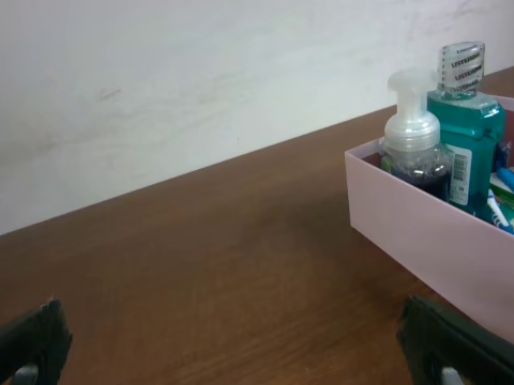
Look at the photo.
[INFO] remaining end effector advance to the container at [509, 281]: 10.0 centimeters
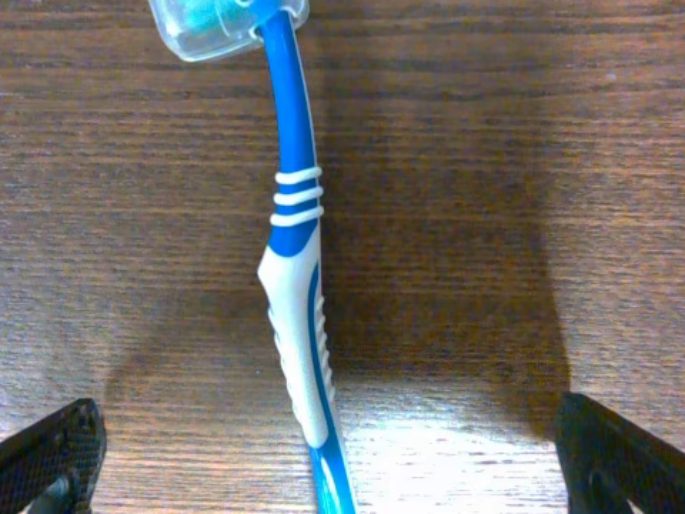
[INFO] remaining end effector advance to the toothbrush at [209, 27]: 1.0 centimeters
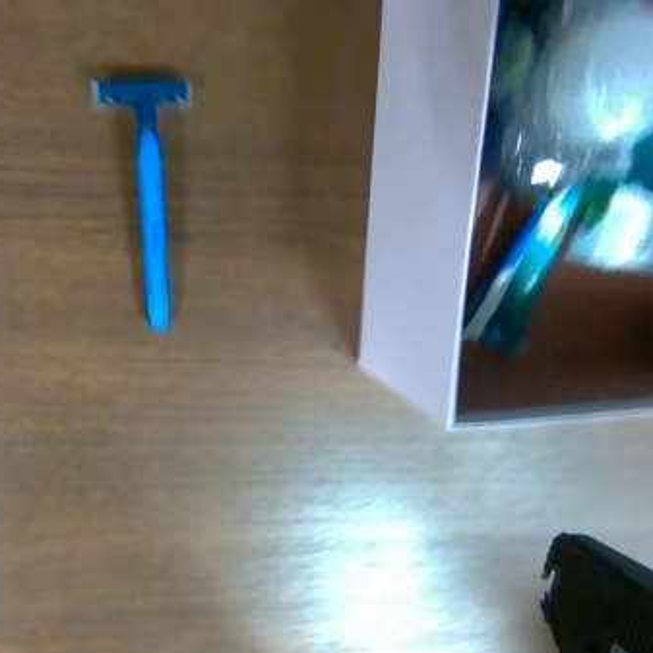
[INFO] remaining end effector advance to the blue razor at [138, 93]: 22.8 centimeters
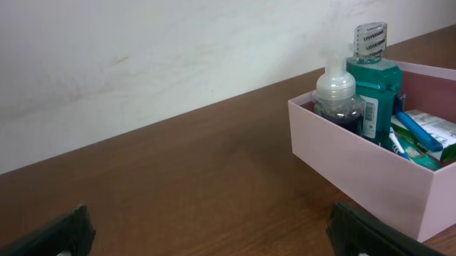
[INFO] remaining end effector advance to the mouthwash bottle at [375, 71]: 20.8 centimeters
